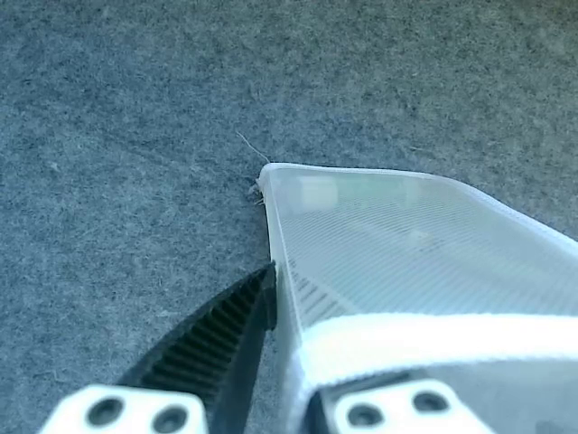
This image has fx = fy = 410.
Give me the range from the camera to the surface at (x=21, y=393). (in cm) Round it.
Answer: The surface at (x=21, y=393) is at a depth of 27 cm.
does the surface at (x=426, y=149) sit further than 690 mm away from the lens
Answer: Nope.
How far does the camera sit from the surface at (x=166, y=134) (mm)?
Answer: The surface at (x=166, y=134) sits 293 mm from the camera.
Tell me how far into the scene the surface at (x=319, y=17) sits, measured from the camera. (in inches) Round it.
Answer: In camera coordinates, the surface at (x=319, y=17) has a depth of 12 in.
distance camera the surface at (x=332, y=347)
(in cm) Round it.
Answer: The surface at (x=332, y=347) is at a depth of 9 cm.
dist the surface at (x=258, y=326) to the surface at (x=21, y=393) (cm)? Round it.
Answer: The distance separating the surface at (x=258, y=326) and the surface at (x=21, y=393) is roughly 25 cm.
